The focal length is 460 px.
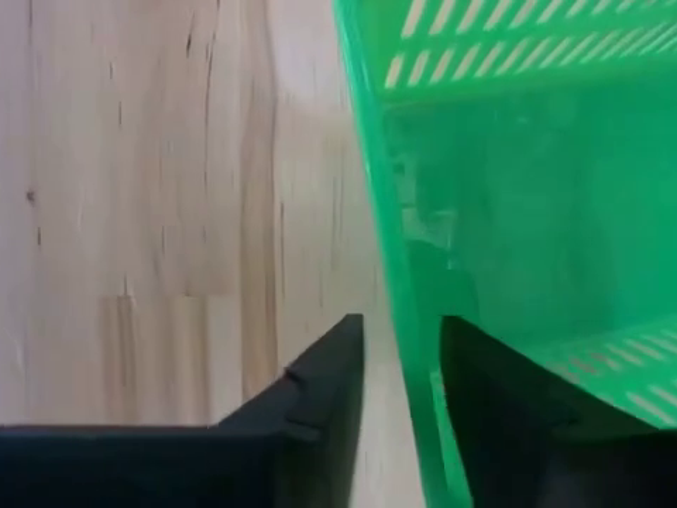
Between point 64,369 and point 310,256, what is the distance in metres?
0.078

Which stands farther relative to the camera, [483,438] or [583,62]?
[583,62]

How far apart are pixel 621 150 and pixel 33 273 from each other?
18.6 cm

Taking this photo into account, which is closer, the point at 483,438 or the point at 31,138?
the point at 483,438

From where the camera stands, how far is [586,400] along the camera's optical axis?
63 mm

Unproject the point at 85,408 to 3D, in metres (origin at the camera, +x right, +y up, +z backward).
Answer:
(-0.074, -0.045, -0.137)

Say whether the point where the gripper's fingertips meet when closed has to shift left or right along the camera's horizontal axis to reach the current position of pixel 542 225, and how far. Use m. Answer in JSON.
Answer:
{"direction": "right", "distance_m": 0.049}

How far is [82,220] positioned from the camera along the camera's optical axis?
13.6cm

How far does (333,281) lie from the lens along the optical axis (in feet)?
0.470

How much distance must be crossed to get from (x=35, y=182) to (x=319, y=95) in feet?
0.281

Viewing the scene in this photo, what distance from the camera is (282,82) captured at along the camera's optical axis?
141mm

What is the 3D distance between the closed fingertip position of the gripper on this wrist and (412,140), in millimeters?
63

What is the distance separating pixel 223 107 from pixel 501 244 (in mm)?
96

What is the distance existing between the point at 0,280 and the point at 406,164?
0.400ft

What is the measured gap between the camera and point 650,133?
0.146m

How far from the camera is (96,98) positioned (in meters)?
0.136

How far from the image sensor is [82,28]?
136 mm

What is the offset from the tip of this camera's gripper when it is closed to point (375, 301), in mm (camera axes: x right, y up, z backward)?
(-5, 5, -36)

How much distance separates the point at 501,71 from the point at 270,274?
9.2 centimetres

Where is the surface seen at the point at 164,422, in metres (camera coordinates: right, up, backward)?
(-0.052, -0.051, -0.140)

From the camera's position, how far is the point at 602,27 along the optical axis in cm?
12.0

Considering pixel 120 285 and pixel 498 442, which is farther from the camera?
pixel 120 285

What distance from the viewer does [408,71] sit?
4.85 inches

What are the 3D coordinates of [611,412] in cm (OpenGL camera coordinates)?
(3.7, -2.2, -6.0)

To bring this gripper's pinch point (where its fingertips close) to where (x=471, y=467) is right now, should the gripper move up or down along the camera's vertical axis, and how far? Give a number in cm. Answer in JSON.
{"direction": "down", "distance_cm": 2.0}
